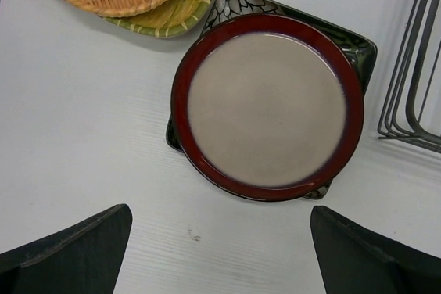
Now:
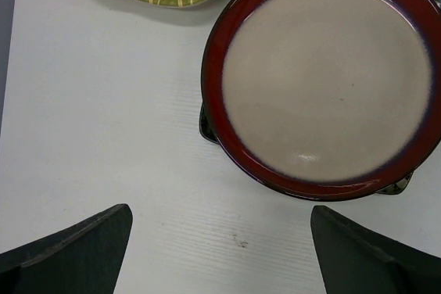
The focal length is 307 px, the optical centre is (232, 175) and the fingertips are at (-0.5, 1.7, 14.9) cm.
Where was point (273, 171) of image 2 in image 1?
[226, 176]
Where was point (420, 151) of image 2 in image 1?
[336, 166]
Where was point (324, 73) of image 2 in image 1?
[268, 102]
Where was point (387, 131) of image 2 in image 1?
[313, 150]
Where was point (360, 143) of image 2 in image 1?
[294, 158]
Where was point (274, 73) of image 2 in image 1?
[230, 98]
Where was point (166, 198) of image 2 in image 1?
[130, 197]
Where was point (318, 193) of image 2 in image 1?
[261, 195]
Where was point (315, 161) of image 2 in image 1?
[259, 170]
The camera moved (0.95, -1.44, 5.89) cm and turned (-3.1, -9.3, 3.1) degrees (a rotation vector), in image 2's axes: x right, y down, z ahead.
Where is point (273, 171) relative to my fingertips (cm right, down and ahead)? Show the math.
In image 1: (226, 176)
Lens distortion: small
Corrected for the turn = (226, 176) rotated by (3.1, 9.3, -3.1) degrees = (276, 158)
Parallax in y = 158 - 171 = -13 px
Pixels from centre = 158 - 175 = -17 px
Depth = (focal length * move down - pixels from centre * move ahead) / parallax = (307 * (-1.44) - (-17) * 5.89) / (-13) = (-442.08 - (-100.13)) / (-13) = -341.95 / (-13) = 26.3 cm
Right of the camera = (x - centre x) * depth / focal length = (273 - 232) * 26.3 / 307 = 3.5 cm
Down from the camera = (y - centre y) * depth / focal length = (171 - 175) * 26.3 / 307 = -0.3 cm
Offset = (right, down, depth) - fingertips = (3.5, -0.3, 26.3) - (-0.5, 1.7, 14.9) = (4.0, -2.0, 11.4) cm
Between the fingers? no
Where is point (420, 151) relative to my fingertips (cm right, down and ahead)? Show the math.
In image 1: (336, 166)
Lens distortion: small, but the point shifts too little to triangulate reliably
Estimated depth: about 23.6 cm
Right of the camera: about 14.7 cm
Down from the camera: about -1.9 cm
Offset = (right, down, depth) - fingertips = (14.7, -1.9, 23.6) - (-0.5, 1.7, 14.9) = (15.2, -3.6, 8.7) cm
Between the fingers? no
